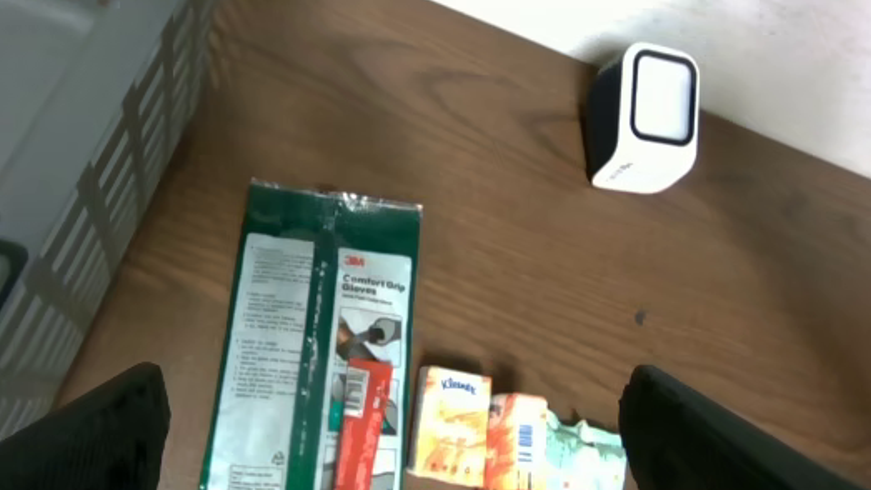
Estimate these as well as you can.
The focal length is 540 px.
Operator: How far forward must the end effector still travel before its fingertips draw even with the package at pixel column 328, row 245? Use mm. Just the number.
Robot: 295
Operator: Would you say the package at pixel column 328, row 245 is left or right of the gripper?
Robot: left
